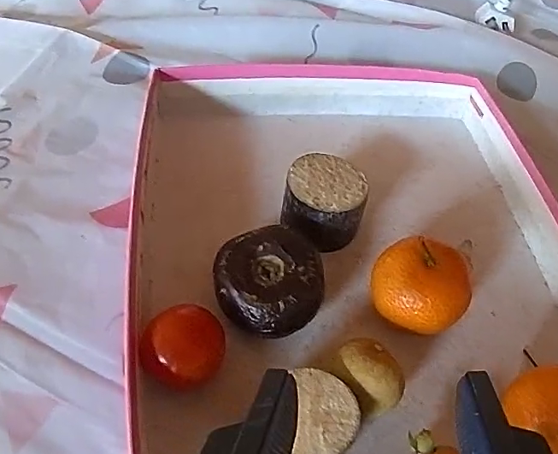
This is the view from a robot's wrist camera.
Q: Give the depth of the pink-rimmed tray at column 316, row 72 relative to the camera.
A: roughly 277 millimeters
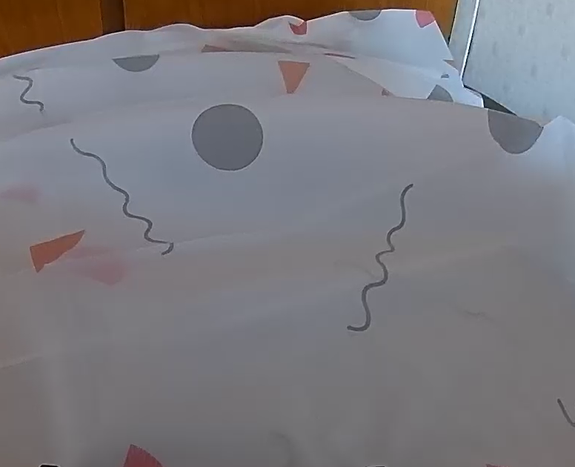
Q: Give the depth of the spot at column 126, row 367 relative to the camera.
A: roughly 130 millimeters
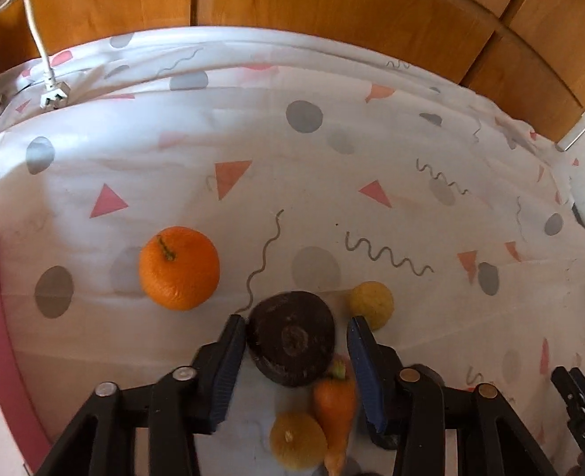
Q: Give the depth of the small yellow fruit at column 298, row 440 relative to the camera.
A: roughly 91 millimeters
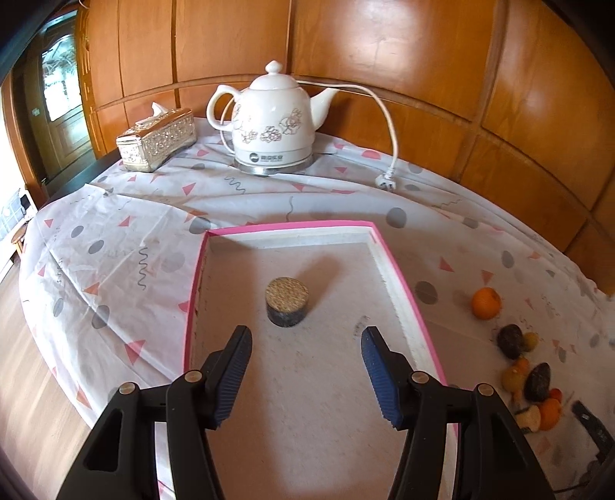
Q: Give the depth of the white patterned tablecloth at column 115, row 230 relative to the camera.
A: roughly 275 millimeters
